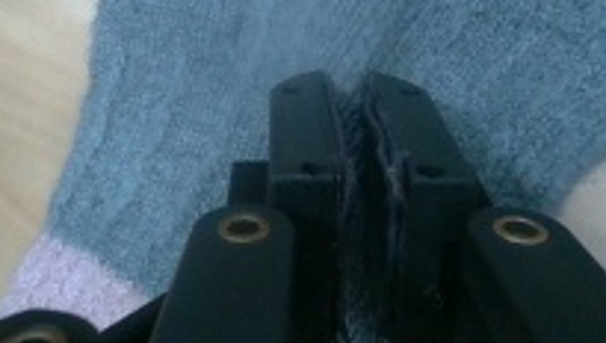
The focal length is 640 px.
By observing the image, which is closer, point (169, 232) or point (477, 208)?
point (477, 208)

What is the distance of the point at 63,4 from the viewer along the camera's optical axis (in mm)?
175

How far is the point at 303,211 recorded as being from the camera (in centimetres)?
7.3

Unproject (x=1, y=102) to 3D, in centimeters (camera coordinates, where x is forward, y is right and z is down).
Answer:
(16.8, -8.1, -1.9)

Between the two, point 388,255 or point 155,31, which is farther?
point 155,31

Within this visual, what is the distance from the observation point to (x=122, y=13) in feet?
0.393

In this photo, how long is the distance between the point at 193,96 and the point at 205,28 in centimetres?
1.3

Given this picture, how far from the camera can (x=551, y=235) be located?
7.1cm

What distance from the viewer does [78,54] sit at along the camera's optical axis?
0.558 feet

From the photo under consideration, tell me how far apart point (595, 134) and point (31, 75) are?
0.138 m

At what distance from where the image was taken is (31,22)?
0.174 metres

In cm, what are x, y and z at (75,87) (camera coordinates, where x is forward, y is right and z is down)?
(16.7, -6.1, -2.2)

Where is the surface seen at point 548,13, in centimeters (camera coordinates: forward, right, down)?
(10.1, 3.9, -2.5)

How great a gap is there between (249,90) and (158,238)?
29 millimetres

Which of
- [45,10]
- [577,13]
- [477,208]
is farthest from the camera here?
[45,10]

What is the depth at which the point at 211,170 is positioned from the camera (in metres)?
0.105

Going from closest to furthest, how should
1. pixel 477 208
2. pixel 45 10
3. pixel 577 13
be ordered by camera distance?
pixel 477 208 < pixel 577 13 < pixel 45 10

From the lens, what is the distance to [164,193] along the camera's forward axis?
10.9 centimetres

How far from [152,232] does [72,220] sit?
2.0cm

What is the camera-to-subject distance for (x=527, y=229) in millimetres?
73

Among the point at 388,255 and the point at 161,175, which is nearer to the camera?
the point at 388,255

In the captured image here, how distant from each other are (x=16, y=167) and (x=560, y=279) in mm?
139

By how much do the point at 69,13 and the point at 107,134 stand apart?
75 millimetres
